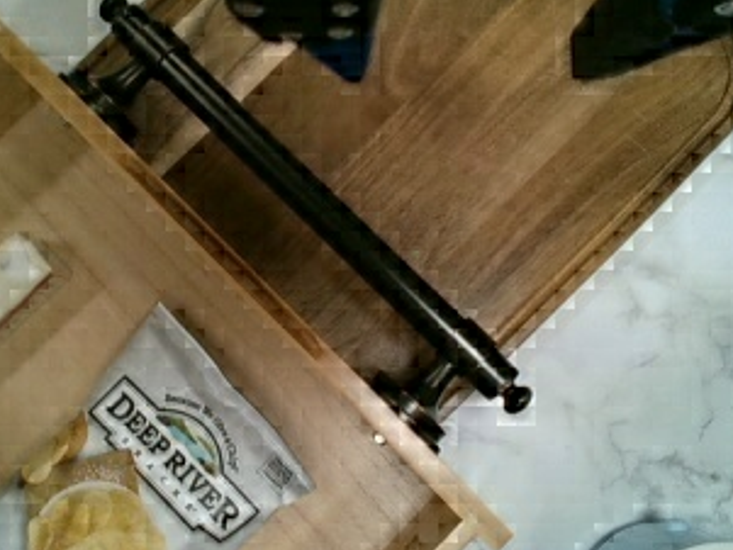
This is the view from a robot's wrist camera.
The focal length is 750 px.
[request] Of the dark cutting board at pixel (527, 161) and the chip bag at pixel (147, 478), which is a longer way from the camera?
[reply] dark cutting board
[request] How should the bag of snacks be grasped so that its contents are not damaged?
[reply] Gently, by its sealed edge
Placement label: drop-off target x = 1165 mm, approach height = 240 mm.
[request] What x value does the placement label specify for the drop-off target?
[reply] The label specifies an x value of 1165 mm for the drop-off target.
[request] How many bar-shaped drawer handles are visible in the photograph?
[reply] One handle
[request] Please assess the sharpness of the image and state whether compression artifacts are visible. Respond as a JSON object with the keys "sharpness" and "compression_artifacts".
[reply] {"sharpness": "somewhat soft", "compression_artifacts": true}
